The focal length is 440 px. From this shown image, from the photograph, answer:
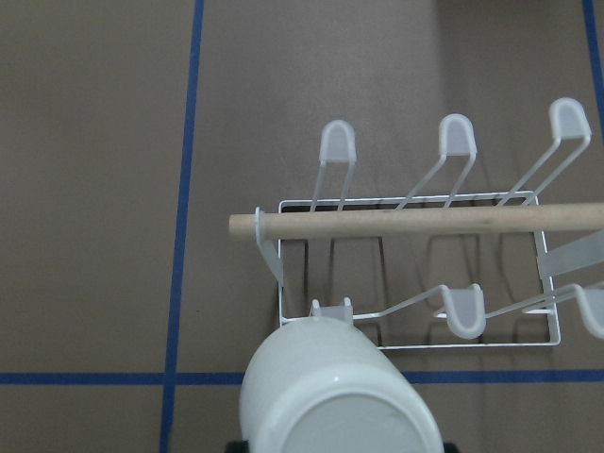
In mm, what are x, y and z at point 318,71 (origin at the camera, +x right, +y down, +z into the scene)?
(15, -155, 438)

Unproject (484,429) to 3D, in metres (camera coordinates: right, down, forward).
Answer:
(0.146, 0.165, 0.350)

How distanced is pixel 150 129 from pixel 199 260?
143mm

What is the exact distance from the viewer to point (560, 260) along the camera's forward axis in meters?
0.350

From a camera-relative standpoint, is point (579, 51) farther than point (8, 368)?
Yes

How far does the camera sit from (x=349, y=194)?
404mm

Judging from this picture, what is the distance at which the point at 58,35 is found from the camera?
18.22 inches

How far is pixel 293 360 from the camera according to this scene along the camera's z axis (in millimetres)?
154

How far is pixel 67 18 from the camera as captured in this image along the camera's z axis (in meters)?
0.468

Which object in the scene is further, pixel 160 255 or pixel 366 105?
pixel 366 105

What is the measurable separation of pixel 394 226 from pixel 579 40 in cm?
37.0

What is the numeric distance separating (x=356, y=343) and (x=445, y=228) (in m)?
0.085

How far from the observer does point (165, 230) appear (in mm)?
403

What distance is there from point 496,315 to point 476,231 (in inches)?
7.43

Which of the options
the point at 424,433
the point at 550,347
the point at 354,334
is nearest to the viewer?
the point at 424,433

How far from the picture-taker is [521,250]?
1.259 feet

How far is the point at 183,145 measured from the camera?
42.4 centimetres

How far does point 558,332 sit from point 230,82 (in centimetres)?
37.8

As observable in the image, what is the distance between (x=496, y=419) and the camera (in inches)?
13.85

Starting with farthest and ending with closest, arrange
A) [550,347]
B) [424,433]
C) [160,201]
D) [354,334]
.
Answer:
[160,201], [550,347], [354,334], [424,433]

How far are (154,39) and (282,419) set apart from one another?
0.437 meters

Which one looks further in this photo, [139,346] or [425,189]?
[425,189]

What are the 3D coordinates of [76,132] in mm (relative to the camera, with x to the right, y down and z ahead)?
(-225, -92, 433)
